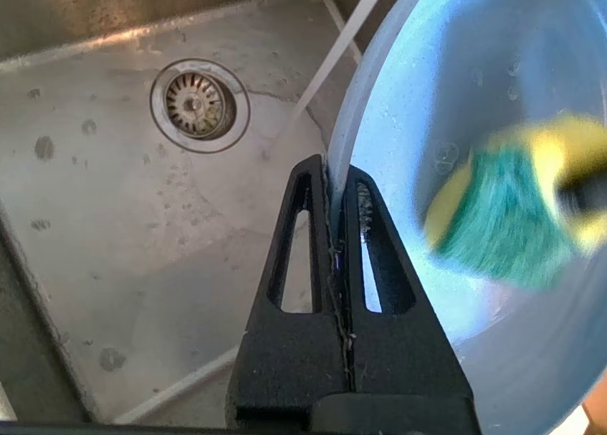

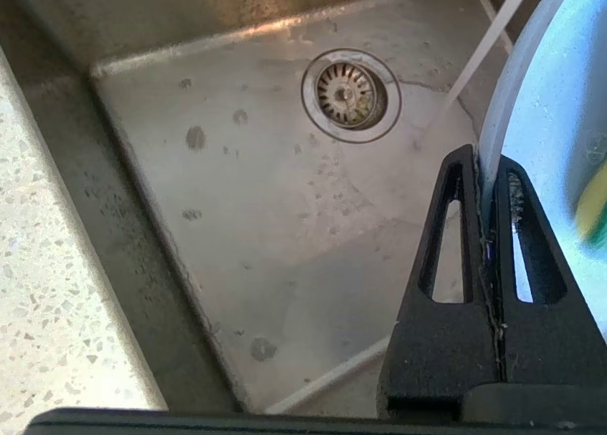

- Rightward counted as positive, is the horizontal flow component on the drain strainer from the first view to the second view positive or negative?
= positive
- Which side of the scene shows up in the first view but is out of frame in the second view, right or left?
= right
